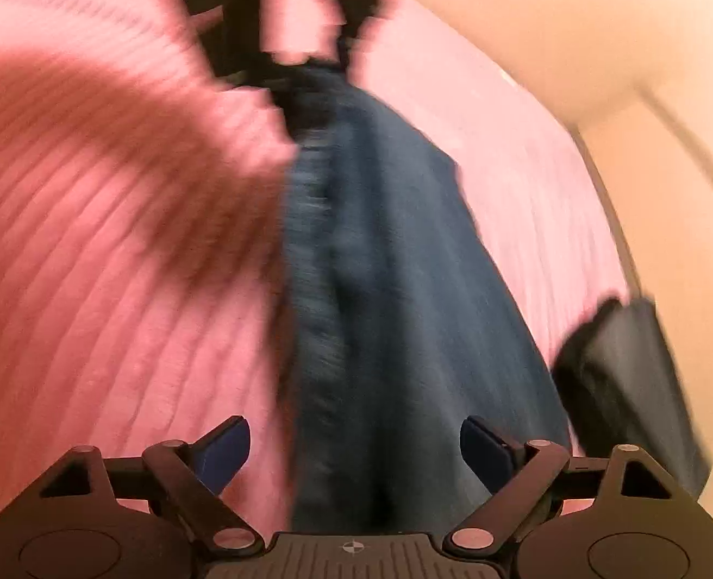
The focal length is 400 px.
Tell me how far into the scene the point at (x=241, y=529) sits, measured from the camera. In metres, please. Maybe 0.056 metres.
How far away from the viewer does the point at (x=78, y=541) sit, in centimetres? The point at (x=78, y=541) sits about 4.4 centimetres away.
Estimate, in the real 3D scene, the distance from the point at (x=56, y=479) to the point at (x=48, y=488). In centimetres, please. Somewhere around 0.3 centimetres.
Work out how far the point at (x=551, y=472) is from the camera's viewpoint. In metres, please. Estimated at 0.073 metres.
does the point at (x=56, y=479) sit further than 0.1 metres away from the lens No.
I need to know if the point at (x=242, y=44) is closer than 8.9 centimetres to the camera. No.
